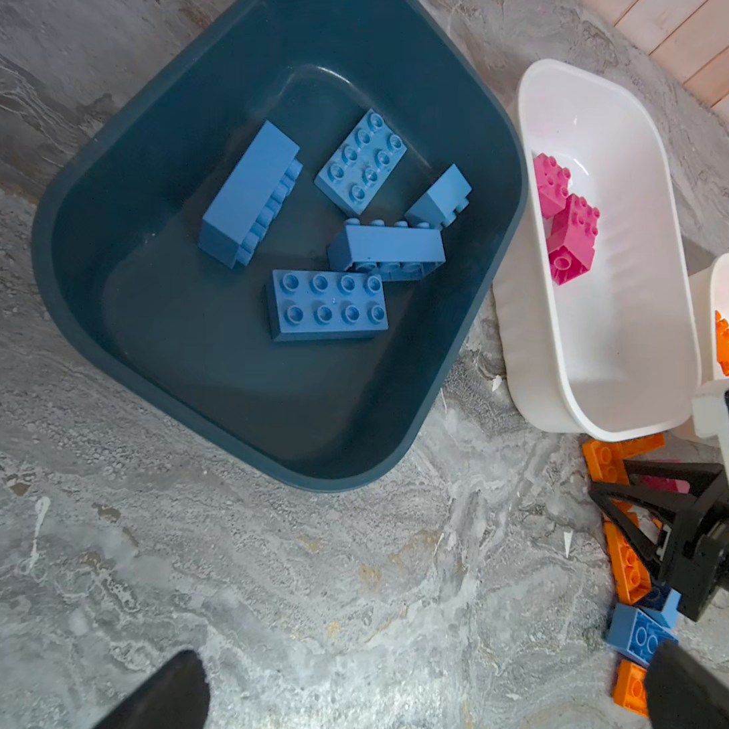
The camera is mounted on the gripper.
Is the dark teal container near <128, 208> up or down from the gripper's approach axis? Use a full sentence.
In the tool frame, the vertical direction toward the dark teal container near <128, 208> is up.
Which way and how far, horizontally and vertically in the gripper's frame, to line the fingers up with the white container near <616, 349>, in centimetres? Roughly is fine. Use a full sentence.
In the gripper frame, pointing the fingers straight at the white container near <616, 349> calls for a shift of 18 cm right and 4 cm down.
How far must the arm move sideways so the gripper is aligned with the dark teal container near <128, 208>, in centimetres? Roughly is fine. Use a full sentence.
Centering the tool tip on the dark teal container near <128, 208> calls for a sideways translation of 13 cm left.
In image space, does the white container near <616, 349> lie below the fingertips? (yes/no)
No.
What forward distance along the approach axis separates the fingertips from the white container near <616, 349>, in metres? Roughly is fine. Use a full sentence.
The axial distance from the jaws to the white container near <616, 349> is 0.32 m.
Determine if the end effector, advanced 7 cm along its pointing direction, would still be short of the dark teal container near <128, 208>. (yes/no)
Yes.
